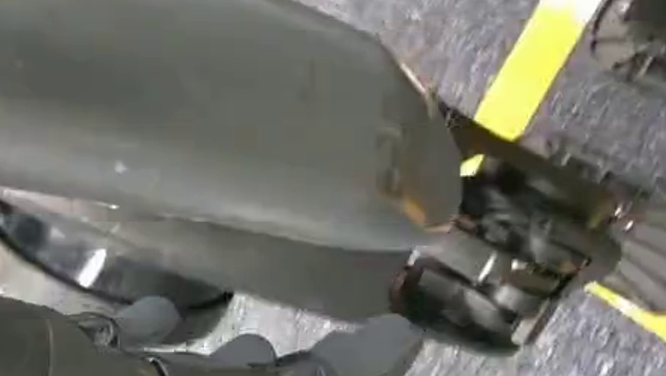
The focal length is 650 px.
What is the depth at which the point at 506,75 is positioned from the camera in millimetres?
626

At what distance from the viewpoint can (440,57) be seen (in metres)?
0.670

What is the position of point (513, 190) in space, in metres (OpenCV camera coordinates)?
(0.060, 0.001, 0.231)

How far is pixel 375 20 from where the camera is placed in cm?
72.8

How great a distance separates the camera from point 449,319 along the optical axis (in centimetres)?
24.8

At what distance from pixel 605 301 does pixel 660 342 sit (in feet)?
0.151

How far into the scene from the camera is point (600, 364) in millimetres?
529

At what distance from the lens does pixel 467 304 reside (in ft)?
0.814

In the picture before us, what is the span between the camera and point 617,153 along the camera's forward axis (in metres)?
0.552

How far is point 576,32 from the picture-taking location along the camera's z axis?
0.597m

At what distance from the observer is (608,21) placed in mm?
570

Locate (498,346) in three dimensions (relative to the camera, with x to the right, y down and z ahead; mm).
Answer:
(59, 58, 248)

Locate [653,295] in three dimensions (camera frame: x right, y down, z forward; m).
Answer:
(0.232, 0.079, 0.509)

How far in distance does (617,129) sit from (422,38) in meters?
0.219

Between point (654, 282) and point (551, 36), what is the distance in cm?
23.2

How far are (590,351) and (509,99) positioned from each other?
0.228m
